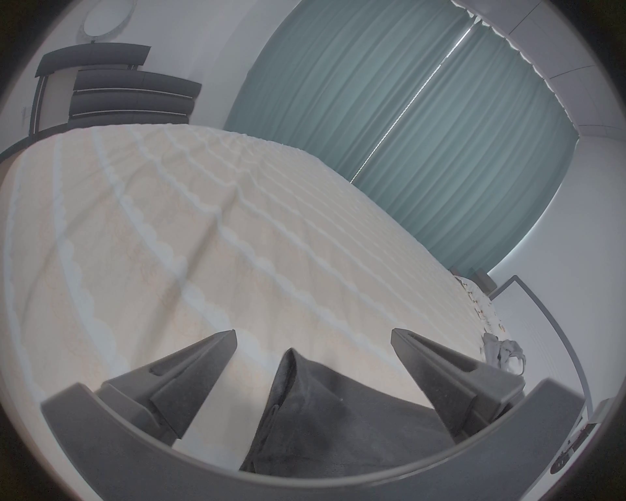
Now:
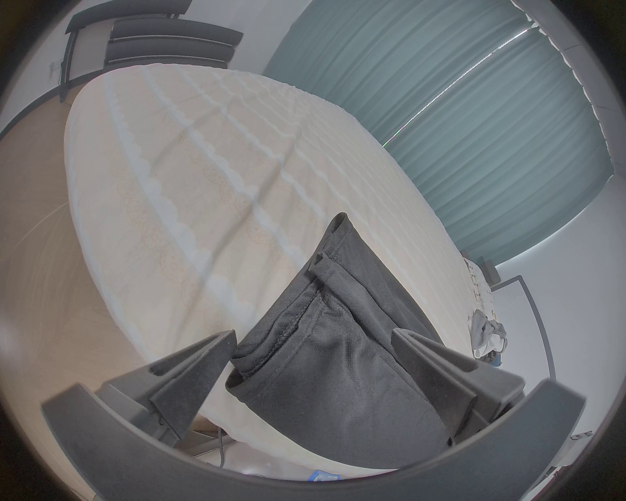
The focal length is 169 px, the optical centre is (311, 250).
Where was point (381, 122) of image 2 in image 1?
[345, 157]
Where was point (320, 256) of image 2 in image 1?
[261, 453]
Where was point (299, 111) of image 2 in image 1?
[244, 162]
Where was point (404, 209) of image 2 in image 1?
[390, 256]
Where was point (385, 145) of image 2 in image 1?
[353, 180]
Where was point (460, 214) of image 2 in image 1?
[442, 231]
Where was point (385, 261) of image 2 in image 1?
[382, 371]
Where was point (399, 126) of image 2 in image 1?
[364, 157]
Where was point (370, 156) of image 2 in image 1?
[340, 199]
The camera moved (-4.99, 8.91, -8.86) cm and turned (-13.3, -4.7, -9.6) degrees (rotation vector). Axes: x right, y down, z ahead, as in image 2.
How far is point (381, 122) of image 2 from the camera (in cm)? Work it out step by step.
In image 1: (345, 157)
Lens distortion: too large to triangulate
Depth by eye ≈ 123.9 cm
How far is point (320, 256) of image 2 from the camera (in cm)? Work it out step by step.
In image 1: (261, 453)
Lens distortion: too large to triangulate
Depth by eye ≈ 17.4 cm
